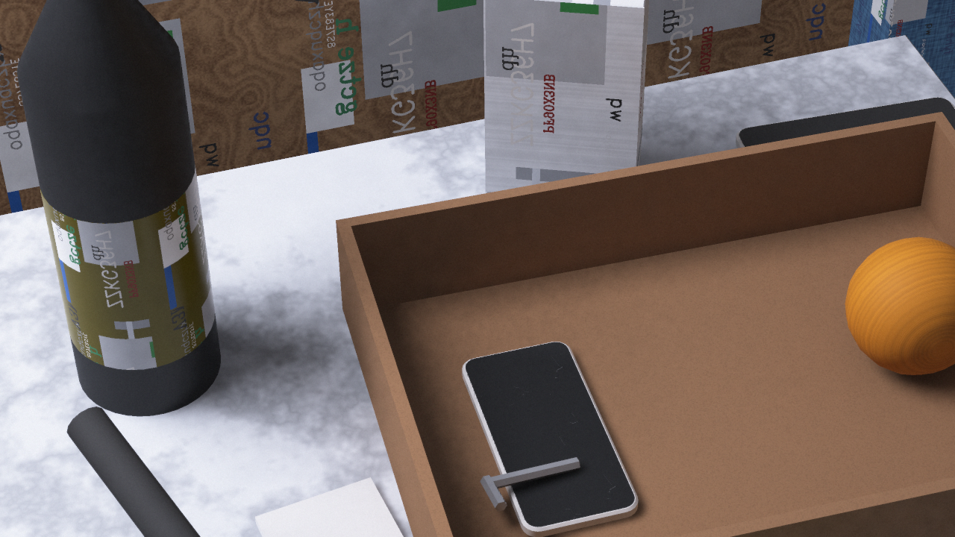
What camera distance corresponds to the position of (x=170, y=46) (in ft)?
3.661

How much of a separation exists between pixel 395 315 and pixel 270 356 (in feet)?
0.273

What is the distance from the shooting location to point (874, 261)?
1227 millimetres

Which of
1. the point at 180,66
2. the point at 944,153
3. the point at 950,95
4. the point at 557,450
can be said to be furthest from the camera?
the point at 950,95

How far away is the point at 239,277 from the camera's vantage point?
1335 millimetres

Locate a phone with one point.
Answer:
(545, 427)

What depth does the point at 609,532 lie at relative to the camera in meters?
1.169

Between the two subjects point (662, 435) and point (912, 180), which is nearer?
point (662, 435)

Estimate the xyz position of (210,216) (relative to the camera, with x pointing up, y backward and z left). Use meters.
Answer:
(0.035, -1.379, 0.179)

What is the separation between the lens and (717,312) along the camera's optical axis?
130.1 centimetres

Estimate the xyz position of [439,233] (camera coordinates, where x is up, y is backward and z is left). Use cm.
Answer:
(2.2, -128.0, 2.3)

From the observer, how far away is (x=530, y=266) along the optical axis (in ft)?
4.326

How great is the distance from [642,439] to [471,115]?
43.6 centimetres

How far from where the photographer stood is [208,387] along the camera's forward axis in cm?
126.0

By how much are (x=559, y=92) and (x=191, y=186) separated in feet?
0.897

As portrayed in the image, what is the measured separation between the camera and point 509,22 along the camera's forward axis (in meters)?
1.289

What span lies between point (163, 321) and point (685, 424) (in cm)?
31.5
